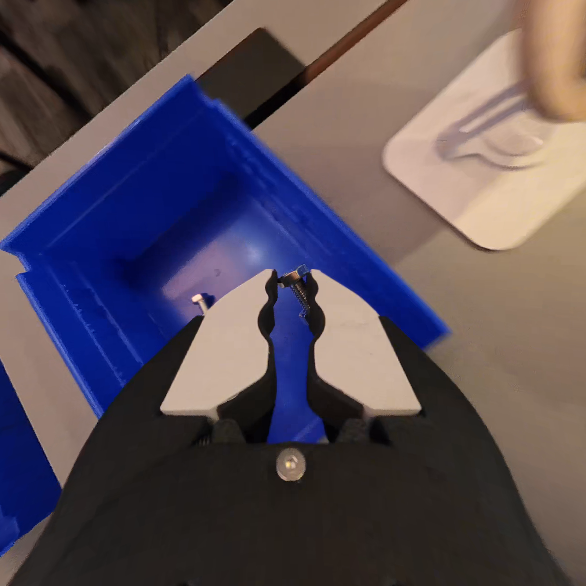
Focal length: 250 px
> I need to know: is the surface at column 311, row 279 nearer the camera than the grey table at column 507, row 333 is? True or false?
true
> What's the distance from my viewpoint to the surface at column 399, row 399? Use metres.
0.065 m
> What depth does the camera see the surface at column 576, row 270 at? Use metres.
0.234 m
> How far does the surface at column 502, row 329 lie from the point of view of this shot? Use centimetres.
23.5 cm
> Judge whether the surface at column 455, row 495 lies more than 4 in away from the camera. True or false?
false
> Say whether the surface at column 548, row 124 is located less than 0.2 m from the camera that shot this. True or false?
false
